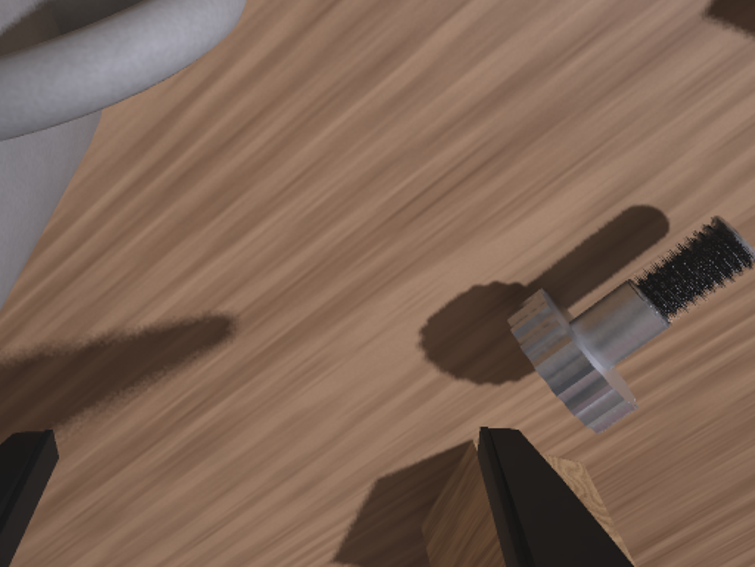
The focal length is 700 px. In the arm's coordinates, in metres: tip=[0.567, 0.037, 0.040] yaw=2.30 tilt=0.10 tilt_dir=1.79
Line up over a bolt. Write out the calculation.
Bolt: pixel (623, 324)
Spot straight below the gripper: (264, 254)
Offset right in the picture ≈ 0.090 m
Offset up in the picture ≈ -0.011 m
Picture right, in the arm's axes = (cos(yaw), sin(yaw)) = (cos(2.30), sin(2.30)) = (-0.666, 0.746)
Picture up, in the arm's axes = (-sin(yaw), cos(yaw)) = (-0.746, -0.666)
Move = offset right · picture right + offset up · picture up = 0.090 · (-0.666, 0.746) + (-0.011) · (-0.746, -0.666) = (-0.052, 0.074) m
Target = tip + move = (0.567, 0.037) + (-0.052, 0.074) = (0.515, 0.111) m
Distance to move = √((-0.052)² + 0.074²) = 0.090 m
Lined up already (within 0.02 m)? 0.090 ≥ 0.02, so no
